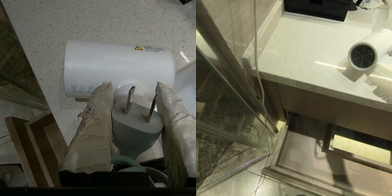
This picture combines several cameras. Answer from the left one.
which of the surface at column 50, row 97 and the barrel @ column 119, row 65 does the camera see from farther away the surface at column 50, row 97
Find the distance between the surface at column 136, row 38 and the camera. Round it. 29cm
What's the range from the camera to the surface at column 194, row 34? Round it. 28cm
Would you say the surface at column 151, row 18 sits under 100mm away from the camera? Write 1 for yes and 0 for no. 0
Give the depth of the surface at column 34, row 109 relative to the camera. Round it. 118cm
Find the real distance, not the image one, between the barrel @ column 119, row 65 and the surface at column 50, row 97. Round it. 14cm
